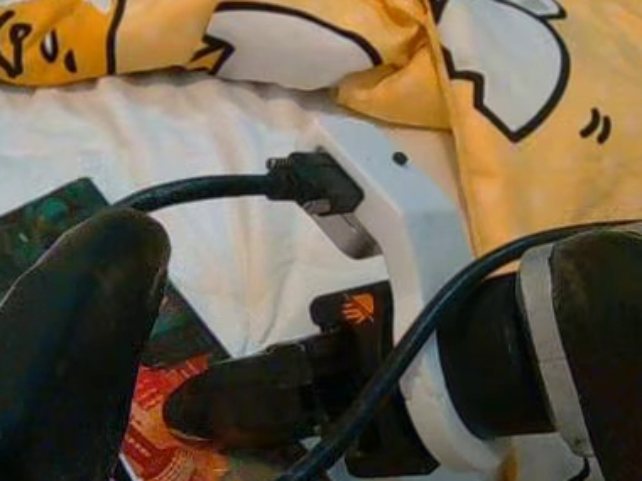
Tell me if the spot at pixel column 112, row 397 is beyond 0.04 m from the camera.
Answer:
yes
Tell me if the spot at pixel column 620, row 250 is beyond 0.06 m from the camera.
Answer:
yes
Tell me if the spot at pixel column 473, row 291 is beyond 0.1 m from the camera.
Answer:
yes
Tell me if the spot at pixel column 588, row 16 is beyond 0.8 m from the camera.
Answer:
no
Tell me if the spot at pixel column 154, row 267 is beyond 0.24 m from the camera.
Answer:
no
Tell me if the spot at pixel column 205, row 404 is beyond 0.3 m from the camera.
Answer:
no
